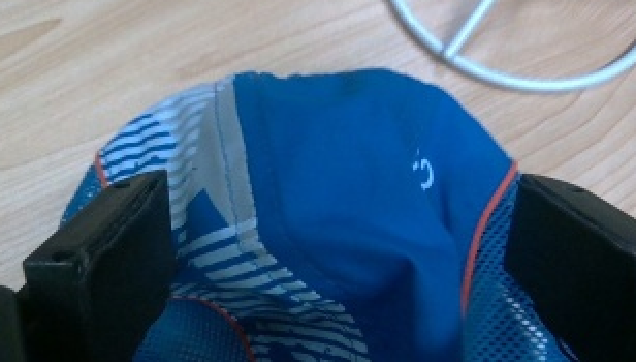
* **point [166, 187] camera range:** 9.5 centimeters
* **the blue cap located at [347, 216] camera range:** 8.0 centimeters
* **point [310, 164] camera range:** 8.6 centimeters
* **point [323, 94] camera range:** 10.4 centimeters
* **point [515, 44] camera range:** 20.9 centimeters
* **point [275, 15] camera range:** 20.6 centimeters
* **point [447, 71] z distance from camera:** 20.2 centimeters
